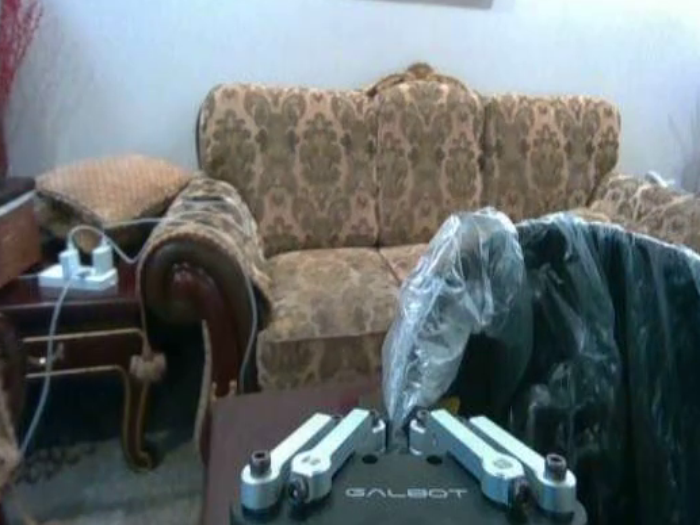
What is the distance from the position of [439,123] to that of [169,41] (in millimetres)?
1233

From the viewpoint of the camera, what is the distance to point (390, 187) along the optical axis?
6.504 ft

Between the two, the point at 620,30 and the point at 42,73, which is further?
the point at 620,30

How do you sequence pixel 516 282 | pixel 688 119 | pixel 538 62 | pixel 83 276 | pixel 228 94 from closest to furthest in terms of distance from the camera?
pixel 516 282 < pixel 83 276 < pixel 228 94 < pixel 538 62 < pixel 688 119

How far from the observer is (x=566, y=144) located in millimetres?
2102

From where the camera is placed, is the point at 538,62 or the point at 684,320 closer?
the point at 684,320

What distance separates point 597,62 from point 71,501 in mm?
2869

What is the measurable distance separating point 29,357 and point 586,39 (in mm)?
2742

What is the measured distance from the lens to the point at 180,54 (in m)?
1.977

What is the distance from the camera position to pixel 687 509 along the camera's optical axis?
228mm

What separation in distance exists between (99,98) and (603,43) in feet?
8.501

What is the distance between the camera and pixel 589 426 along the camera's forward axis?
9.33 inches

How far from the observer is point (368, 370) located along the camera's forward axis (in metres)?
1.421

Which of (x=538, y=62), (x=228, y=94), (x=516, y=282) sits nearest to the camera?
(x=516, y=282)

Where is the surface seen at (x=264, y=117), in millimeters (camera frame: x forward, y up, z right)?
(1838, 457, -354)

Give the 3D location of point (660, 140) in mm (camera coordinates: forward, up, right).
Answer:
(2612, 571, 1925)

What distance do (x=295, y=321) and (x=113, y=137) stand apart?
1.204 meters

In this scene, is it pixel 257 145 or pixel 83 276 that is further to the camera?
pixel 257 145

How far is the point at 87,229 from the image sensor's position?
1423 millimetres

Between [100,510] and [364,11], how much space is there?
1.851m

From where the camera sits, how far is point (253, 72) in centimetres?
205.3

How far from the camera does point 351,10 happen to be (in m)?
2.085

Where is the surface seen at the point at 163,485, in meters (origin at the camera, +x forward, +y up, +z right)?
(1.461, -0.547, -0.611)
